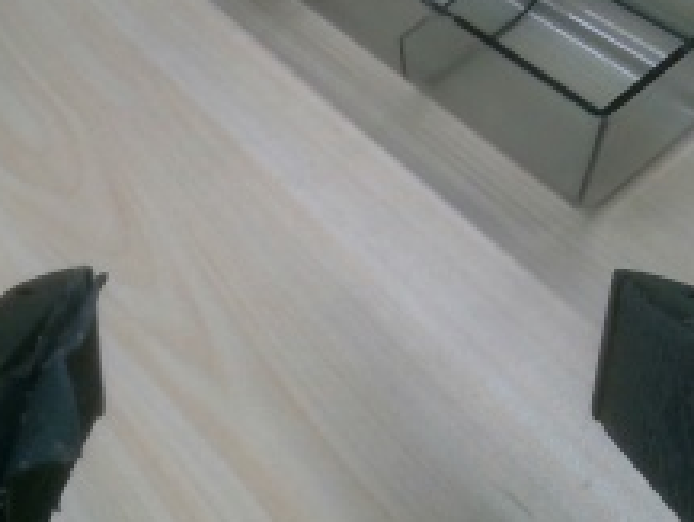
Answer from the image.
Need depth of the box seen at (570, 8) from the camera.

~8.4 in.

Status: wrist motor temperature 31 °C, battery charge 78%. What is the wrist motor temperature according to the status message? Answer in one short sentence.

The wrist motor temperature is 31 °C.

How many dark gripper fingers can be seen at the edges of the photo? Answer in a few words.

Two gripper fingers.

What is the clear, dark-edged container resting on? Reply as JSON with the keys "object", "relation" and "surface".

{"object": "clear container with dark edges", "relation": "on", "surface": "light wood-grain surface"}

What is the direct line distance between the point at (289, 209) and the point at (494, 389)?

~2.9 in.

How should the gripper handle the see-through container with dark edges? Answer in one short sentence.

Grip it gently and slowly by a side wall, as it may be fragile.

